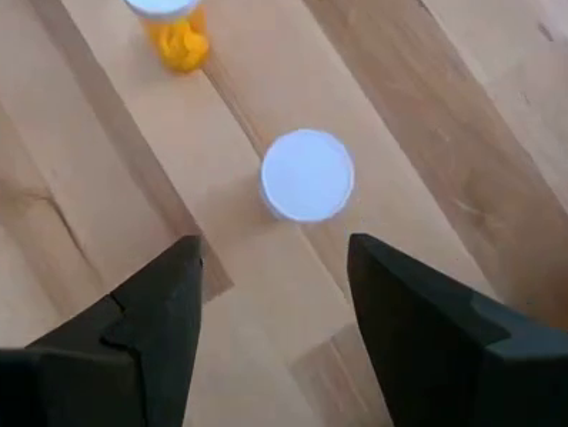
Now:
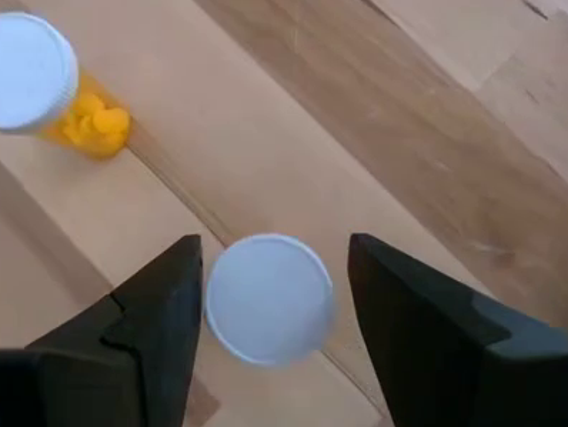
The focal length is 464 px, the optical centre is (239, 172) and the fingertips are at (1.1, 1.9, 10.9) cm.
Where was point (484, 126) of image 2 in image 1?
[485, 114]
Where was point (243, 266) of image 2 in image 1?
[290, 151]
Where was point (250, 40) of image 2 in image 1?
[315, 5]
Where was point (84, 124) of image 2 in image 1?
[175, 41]
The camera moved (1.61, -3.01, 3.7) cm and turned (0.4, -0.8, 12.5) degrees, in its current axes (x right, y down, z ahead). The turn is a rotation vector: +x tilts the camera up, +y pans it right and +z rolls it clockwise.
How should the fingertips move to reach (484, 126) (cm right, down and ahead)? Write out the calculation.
In image 1: (485, 114)
Lens distortion: small
Corrected for the turn = (485, 114) rotated by (-0.4, 0.8, -12.5) degrees = (475, 64)
Shift in y = 64 - 126 = -62 px
Pixels from centre = 64 - 172 = -108 px
Depth = (focal length · move down - pixels from centre · move ahead) / shift = (464 · (-3.01) - (-108) · 3.7) / (-62) = (-1396.64 - (-399.6)) / (-62) = -997.04 / (-62) = 16.1 cm
Right of the camera = (x - centre x) · depth / focal length = (484 - 239) · 16.1 / 464 = 8.5 cm
Down from the camera = (y - centre y) · depth / focal length = (126 - 172) · 16.1 / 464 = -1.6 cm
From the fingertips = (right, down, depth) - fingertips = (8.5, -1.6, 16.1) - (1.1, 1.9, 10.9) = (7.4, -3.5, 5.2) cm
Between the fingers? no
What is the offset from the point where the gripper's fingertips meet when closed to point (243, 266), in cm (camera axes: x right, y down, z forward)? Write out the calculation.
In image 1: (290, 151)
Lens distortion: small
Corrected for the turn = (290, 151) rotated by (-0.4, 0.8, -12.5) degrees = (291, 143)
Shift in y = 143 - 266 = -123 px
Pixels from centre = 143 - 172 = -29 px
Depth = (focal length · move down - pixels from centre · move ahead) / shift = (464 · (-3.01) - (-29) · 3.7) / (-123) = (-1396.64 - (-107.3)) / (-123) = -1289.34 / (-123) = 10.5 cm
Right of the camera = (x - centre x) · depth / focal length = (243 - 239) · 10.5 / 464 = 0.1 cm
Down from the camera = (y - centre y) · depth / focal length = (266 - 172) · 10.5 / 464 = 2.1 cm
From the fingertips = (right, down, depth) - fingertips = (0.1, 2.1, 10.5) - (1.1, 1.9, 10.9) = (-1.0, 0.2, -0.4) cm
Between the fingers? yes
